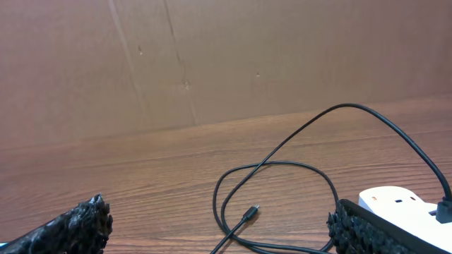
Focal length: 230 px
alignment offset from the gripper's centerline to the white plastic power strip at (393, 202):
Right by 203 mm / down by 126 mm
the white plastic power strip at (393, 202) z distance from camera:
273 mm
